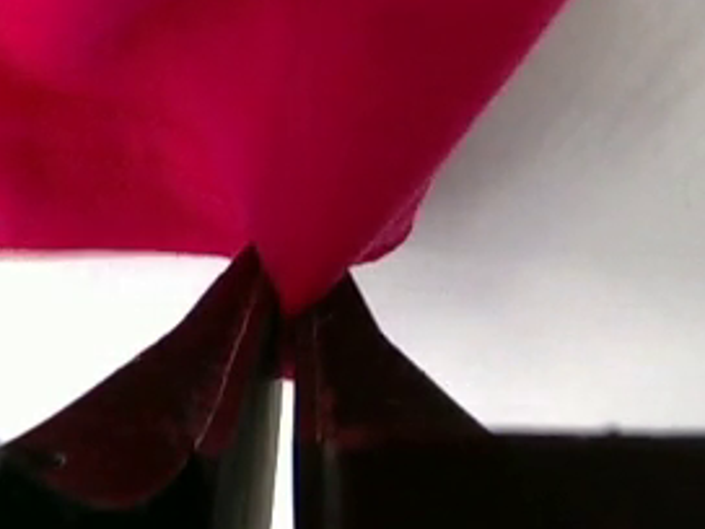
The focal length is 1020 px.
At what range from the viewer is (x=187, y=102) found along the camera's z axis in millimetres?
127

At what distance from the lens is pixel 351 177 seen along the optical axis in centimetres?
12.2

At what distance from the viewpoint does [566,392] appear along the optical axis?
17.5cm

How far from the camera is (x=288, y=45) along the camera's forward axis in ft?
0.39

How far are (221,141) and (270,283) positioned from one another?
19 mm

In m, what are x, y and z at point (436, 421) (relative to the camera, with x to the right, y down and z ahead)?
(0.007, 0.013, 0.085)

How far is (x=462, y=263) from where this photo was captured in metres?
0.16

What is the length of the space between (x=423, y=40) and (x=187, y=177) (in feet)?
0.13

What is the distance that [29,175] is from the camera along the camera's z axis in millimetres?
139

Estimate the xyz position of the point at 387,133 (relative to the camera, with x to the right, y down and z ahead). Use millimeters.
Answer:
(4, -16, 119)

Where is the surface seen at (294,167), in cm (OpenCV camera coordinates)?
(-0.7, -1.2, 12.4)

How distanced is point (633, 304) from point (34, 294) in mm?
106

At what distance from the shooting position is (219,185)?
0.13m

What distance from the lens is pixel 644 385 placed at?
0.558 feet

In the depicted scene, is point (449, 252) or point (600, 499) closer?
point (600, 499)

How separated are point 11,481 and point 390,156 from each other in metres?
0.09

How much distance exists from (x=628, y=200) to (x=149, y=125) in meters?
0.07

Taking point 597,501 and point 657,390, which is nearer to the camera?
point 597,501

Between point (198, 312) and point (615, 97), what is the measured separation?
0.06 meters

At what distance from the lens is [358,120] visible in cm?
11.9
